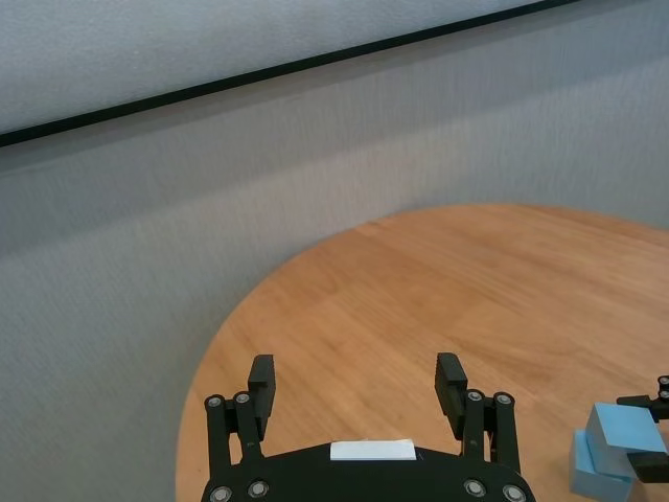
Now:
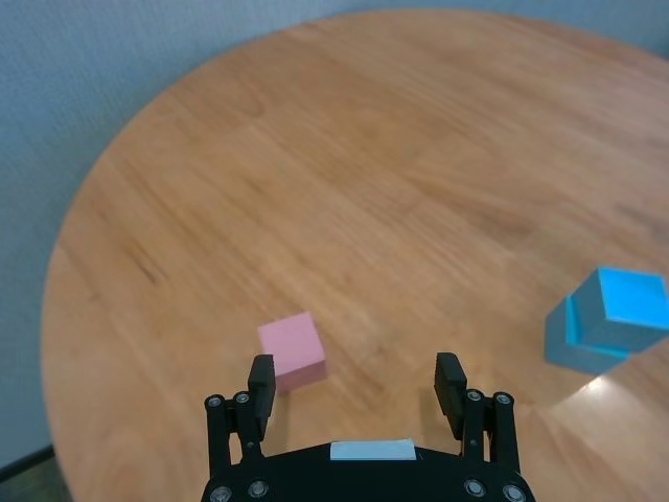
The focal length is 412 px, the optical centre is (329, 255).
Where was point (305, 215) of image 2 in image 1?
[368, 368]
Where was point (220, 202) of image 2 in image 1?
[305, 358]
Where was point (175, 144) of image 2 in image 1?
[274, 316]
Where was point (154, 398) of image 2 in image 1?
out of view
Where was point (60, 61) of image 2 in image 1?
[202, 261]
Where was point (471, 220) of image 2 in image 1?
[501, 369]
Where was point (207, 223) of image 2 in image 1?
[295, 374]
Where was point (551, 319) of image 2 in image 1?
[571, 452]
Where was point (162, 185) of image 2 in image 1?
[264, 346]
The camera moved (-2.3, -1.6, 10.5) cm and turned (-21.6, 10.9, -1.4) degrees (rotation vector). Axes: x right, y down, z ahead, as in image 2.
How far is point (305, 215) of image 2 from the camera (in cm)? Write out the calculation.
Match in image 1: (368, 368)
Lens distortion: small
With the camera's turn undone = (368, 368) rotated by (21.6, -10.9, 1.4) degrees = (288, 209)
Disparity in x = 288 − 305 = -17 px
Pixels from centre = 288 − 329 = -41 px
Depth = (focal length × move right − pixels from centre × move ahead) / disparity = (412 × (-2.3) − (-41) × 10.5) / (-17) = (-947.6 − (-430.5)) / (-17) = -517.1 / (-17) = 30.4 cm
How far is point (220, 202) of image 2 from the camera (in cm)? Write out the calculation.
Match in image 1: (305, 358)
Lens distortion: small
With the camera's turn undone = (305, 358) rotated by (21.6, -10.9, 1.4) degrees = (224, 199)
Disparity in x = 224 − 220 = 4 px, too small to triangulate
Depth ≈ 31.2 cm
